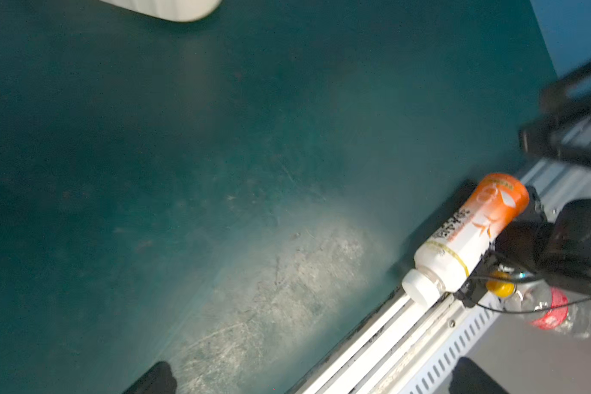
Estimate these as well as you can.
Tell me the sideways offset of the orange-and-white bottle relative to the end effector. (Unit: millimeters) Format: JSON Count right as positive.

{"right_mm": 158}

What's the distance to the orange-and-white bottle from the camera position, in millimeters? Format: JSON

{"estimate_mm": 331}

